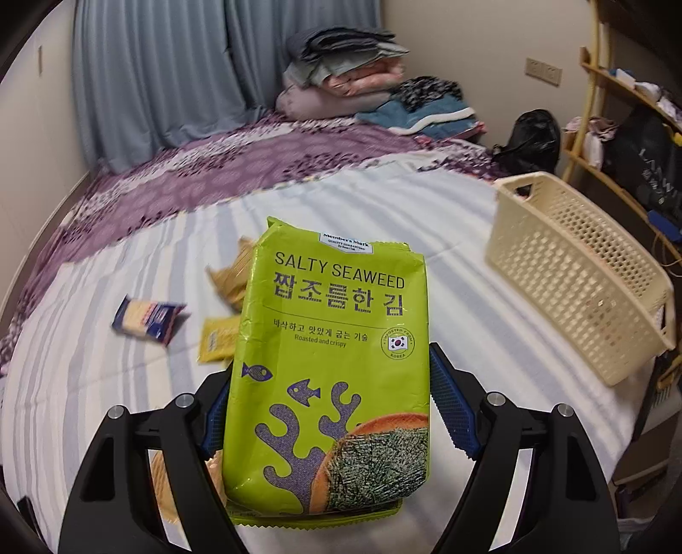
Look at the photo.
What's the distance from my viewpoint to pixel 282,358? 4 inches
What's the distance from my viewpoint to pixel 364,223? 15 inches
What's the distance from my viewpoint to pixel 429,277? 12 inches
